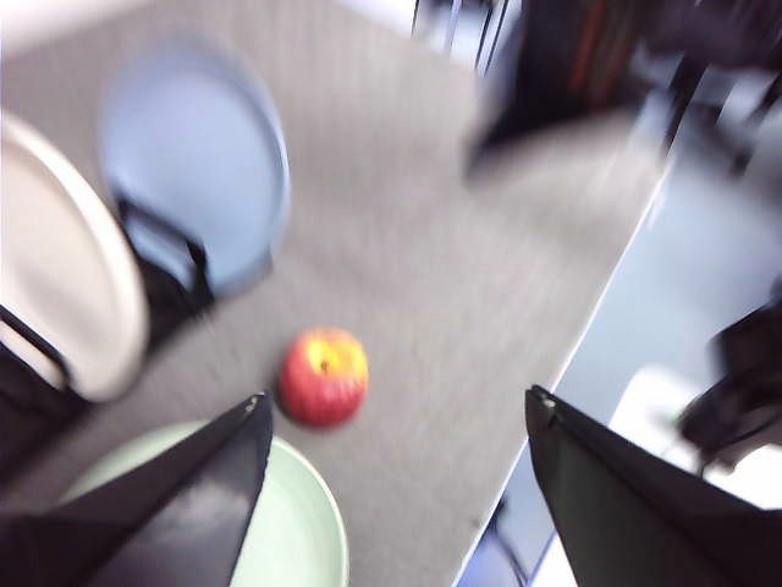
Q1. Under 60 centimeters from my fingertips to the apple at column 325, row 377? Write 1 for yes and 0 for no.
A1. 1

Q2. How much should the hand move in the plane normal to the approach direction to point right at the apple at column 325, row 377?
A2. left 5.8 centimeters; down 13.8 centimeters

